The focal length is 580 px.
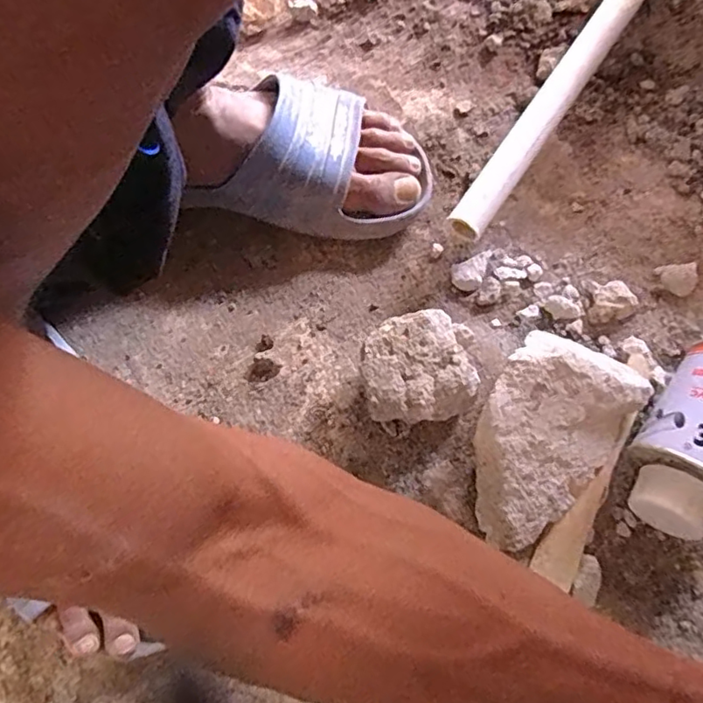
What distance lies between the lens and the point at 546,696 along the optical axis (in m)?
0.213

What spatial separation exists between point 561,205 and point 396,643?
1.216 ft

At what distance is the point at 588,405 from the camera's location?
0.343 metres

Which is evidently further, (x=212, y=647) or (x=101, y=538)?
(x=212, y=647)

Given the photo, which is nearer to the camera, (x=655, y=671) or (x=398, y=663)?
(x=398, y=663)

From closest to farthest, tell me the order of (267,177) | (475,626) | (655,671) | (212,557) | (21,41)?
(21,41)
(212,557)
(475,626)
(655,671)
(267,177)

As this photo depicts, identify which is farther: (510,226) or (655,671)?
(510,226)

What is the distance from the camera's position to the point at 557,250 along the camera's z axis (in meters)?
0.439

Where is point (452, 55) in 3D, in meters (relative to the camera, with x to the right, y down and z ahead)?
(0.088, -0.257, 0.508)

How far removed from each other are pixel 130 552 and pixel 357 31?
51.3 cm

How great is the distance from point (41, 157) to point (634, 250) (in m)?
0.413

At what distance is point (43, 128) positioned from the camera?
0.431 ft

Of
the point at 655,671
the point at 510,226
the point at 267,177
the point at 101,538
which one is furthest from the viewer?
the point at 510,226

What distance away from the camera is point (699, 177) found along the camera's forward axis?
45.2 cm

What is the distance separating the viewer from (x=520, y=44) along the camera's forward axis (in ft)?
1.666

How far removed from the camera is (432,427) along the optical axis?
1.295 ft

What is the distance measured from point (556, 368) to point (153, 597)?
25.4 centimetres

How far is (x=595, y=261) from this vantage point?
0.434 meters

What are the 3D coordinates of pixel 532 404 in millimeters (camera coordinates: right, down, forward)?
(105, 31, 339)

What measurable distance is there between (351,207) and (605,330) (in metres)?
0.200

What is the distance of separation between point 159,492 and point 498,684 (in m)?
0.139

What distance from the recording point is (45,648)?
0.341 metres

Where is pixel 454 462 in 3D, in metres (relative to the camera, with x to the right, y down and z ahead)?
(0.068, 0.073, 0.387)
